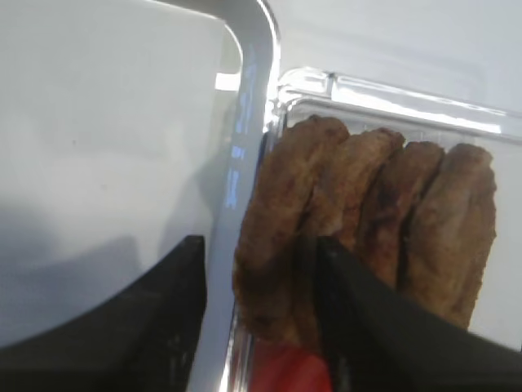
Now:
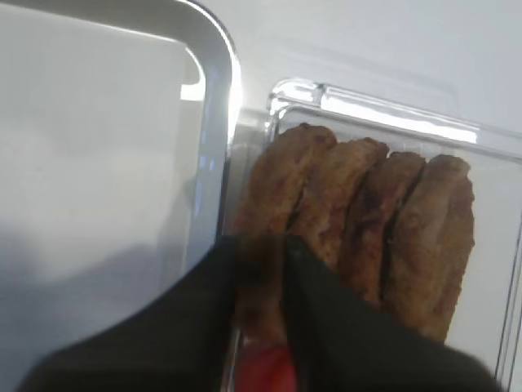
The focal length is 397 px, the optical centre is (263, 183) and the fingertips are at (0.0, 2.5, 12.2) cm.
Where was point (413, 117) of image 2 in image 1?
[432, 105]
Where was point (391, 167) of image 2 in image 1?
[407, 159]
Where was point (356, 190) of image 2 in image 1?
[370, 186]
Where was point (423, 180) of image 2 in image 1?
[442, 173]
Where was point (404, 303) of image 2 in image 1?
[422, 303]
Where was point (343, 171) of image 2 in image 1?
[356, 167]
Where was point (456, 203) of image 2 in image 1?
[477, 196]
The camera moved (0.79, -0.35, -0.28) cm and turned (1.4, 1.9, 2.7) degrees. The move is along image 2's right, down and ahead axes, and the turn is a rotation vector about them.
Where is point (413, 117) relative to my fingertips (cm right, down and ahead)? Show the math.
In image 1: (432, 105)
Lens distortion: small
Corrected for the turn = (432, 105) rotated by (-1.4, -1.9, -2.7) degrees = (412, 109)
Shift in y = 109 - 117 = -8 px, too small to triangulate
Estimated depth ≈ 21.6 cm
Right of the camera = (x - centre x) × depth / focal length = (413 - 263) × 21.6 / 397 = 8.2 cm
Down from the camera = (y - centre y) × depth / focal length = (117 - 183) × 21.6 / 397 = -3.6 cm
From the fingertips = (right, down, depth) - fingertips = (8.2, -3.6, 21.6) - (0.0, 2.5, 12.2) = (8.2, -6.1, 9.4) cm
Is that point where the fingertips would close? no
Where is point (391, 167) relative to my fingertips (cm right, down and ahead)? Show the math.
In image 1: (407, 159)
Lens distortion: small
Corrected for the turn = (407, 159) rotated by (-1.4, -1.9, -2.7) degrees = (391, 163)
Shift in y = 163 - 167 = -4 px, too small to triangulate
Estimated depth ≈ 15.7 cm
Right of the camera = (x - centre x) × depth / focal length = (391 - 263) × 15.7 / 397 = 5.1 cm
Down from the camera = (y - centre y) × depth / focal length = (167 - 183) × 15.7 / 397 = -0.6 cm
From the fingertips = (right, down, depth) - fingertips = (5.1, -0.6, 15.7) - (0.0, 2.5, 12.2) = (5.1, -3.1, 3.5) cm
Is that point where the fingertips would close? no
